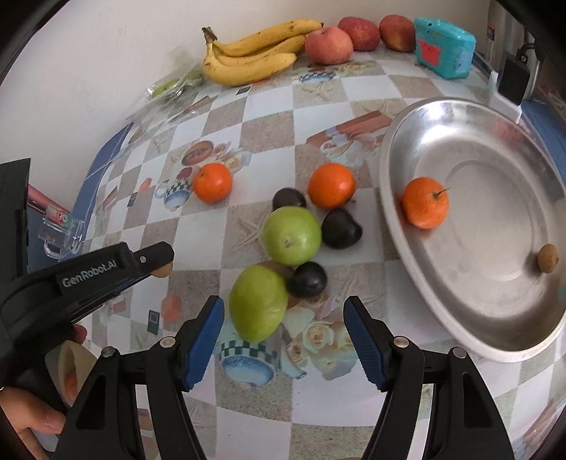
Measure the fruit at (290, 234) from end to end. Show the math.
Actual size ≈ 3.6 cm
Edges: (273, 211), (309, 259)
Size in pixels = √((309 - 273)² + (259 - 211)²) = 60 px
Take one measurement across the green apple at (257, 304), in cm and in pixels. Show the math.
Actual size ≈ 3.8 cm
Edges: (230, 294), (284, 314)
Size in pixels = √((284 - 230)² + (314 - 294)²) = 58 px
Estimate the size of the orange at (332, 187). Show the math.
Actual size ≈ 3.1 cm
Edges: (314, 170), (346, 201)
Size in pixels = √((346 - 314)² + (201 - 170)²) = 45 px
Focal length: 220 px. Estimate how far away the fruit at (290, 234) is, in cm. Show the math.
Distance from the camera = focal length × actual size / size in pixels = 220 × 3.6 / 60 = 13.2 cm
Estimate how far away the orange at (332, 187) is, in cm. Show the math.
Distance from the camera = focal length × actual size / size in pixels = 220 × 3.1 / 45 = 15.2 cm
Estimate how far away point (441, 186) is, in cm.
11.8
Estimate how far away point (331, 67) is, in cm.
23.6
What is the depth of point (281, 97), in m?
0.236
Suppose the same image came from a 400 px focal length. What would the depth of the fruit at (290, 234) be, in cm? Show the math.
Distance from the camera = focal length × actual size / size in pixels = 400 × 3.6 / 60 = 24.0 cm
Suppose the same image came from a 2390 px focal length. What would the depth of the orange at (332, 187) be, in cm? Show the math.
Distance from the camera = focal length × actual size / size in pixels = 2390 × 3.1 / 45 = 164.6 cm
